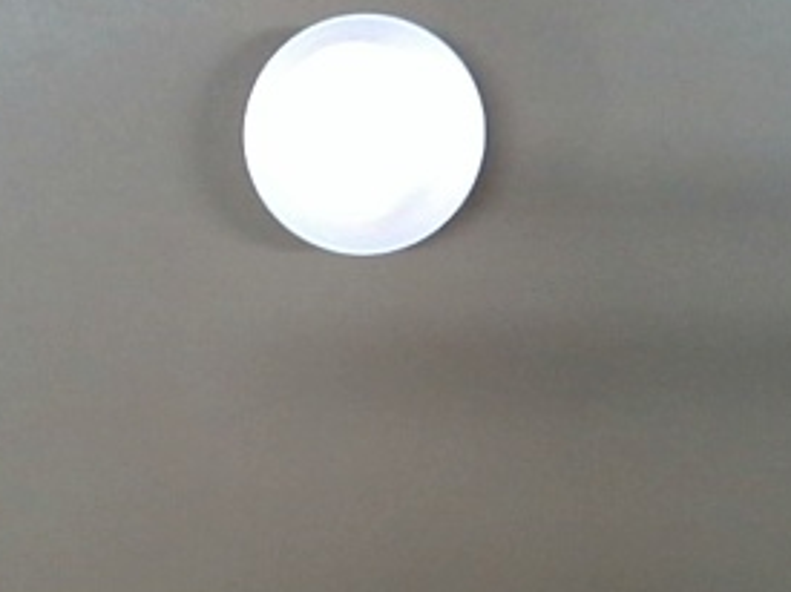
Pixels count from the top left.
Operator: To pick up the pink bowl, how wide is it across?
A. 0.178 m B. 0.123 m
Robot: B
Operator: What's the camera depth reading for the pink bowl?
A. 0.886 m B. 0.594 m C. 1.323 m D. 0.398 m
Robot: B
